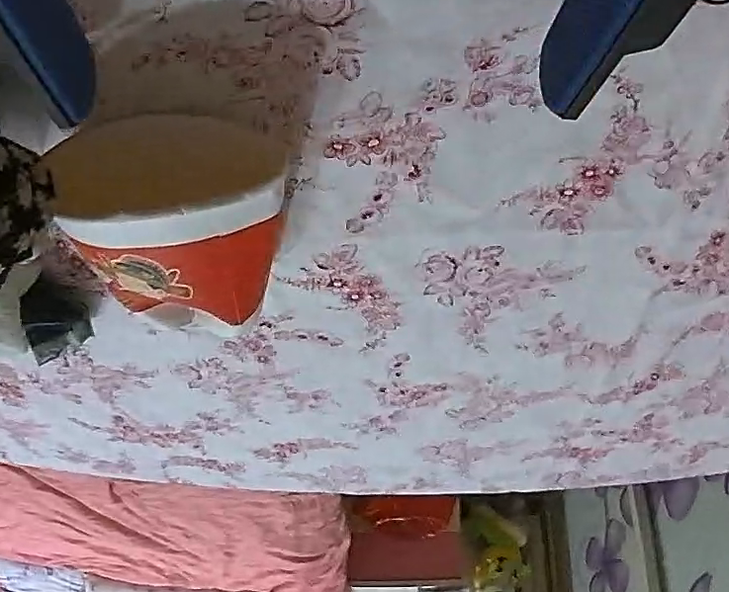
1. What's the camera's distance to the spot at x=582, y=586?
75.6 inches.
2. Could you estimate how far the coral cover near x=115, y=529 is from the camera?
56.4 inches.
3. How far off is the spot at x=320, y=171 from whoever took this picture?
8.4 inches.
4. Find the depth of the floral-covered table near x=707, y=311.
10.8 inches.
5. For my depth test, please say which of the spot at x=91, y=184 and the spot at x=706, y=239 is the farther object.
The spot at x=706, y=239.
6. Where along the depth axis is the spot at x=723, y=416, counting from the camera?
14.5 inches.
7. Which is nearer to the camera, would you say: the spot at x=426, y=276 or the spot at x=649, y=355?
The spot at x=426, y=276.
